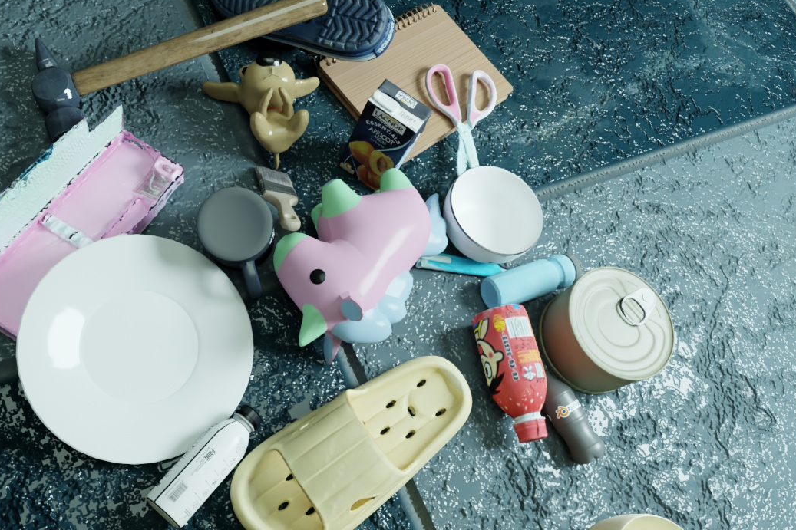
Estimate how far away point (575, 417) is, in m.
0.73
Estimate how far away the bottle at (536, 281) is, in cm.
80.3
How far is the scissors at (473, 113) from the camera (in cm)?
86.4
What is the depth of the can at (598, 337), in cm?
77.9
